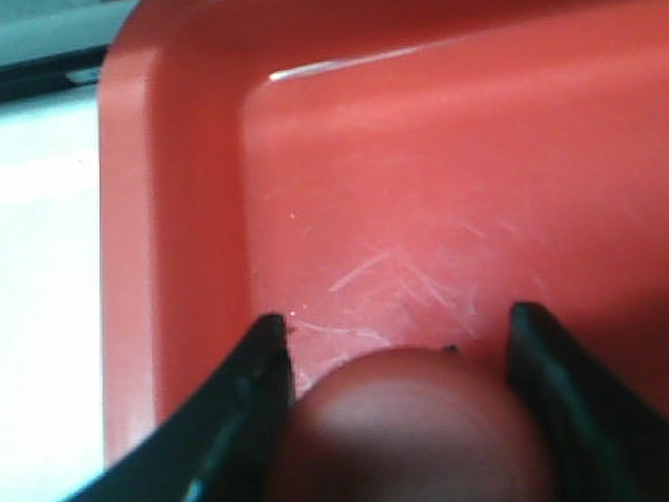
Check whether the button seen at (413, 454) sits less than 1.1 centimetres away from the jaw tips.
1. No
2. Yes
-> 1. No
